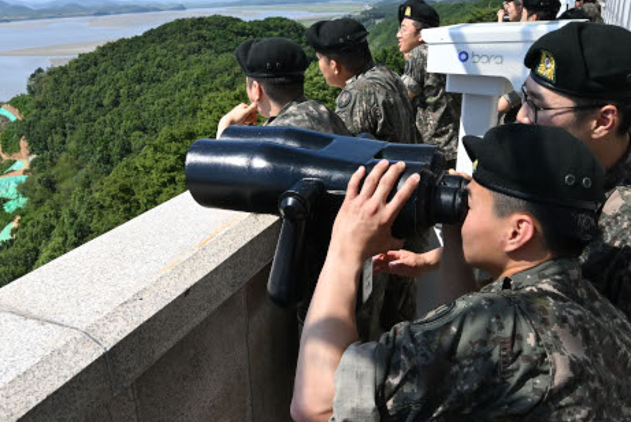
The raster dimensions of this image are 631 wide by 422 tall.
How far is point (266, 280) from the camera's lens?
2292 millimetres

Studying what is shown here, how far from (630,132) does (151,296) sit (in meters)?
1.63

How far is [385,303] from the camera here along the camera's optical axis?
3008 mm

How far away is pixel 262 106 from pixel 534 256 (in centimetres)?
185

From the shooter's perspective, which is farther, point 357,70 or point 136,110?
point 136,110

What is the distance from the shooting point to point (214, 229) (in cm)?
231

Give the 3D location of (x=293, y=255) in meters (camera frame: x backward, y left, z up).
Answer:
(-1.31, 0.05, -0.10)

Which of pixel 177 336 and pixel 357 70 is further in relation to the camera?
pixel 357 70

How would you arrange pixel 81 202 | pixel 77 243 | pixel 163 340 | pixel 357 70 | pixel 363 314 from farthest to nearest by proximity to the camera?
pixel 81 202 > pixel 77 243 > pixel 357 70 > pixel 363 314 > pixel 163 340

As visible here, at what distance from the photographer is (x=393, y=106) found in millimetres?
3481

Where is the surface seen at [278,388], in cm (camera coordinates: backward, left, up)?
(-252, 16, -77)

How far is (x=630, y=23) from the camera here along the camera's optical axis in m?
14.7

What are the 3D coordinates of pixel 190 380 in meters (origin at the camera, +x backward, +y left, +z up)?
(-1.90, 0.41, -0.55)

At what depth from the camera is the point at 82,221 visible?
4296 centimetres

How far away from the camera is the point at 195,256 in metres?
1.94

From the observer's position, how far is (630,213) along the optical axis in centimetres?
180

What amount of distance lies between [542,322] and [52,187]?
84.7 m

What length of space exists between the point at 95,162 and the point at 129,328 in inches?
2914

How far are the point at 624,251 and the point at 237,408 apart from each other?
4.76 ft

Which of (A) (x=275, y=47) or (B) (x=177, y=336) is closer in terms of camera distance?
(B) (x=177, y=336)

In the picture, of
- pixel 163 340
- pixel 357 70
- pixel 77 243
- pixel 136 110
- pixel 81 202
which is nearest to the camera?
pixel 163 340

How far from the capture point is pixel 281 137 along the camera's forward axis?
1509 mm

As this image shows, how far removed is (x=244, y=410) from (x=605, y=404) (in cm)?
143
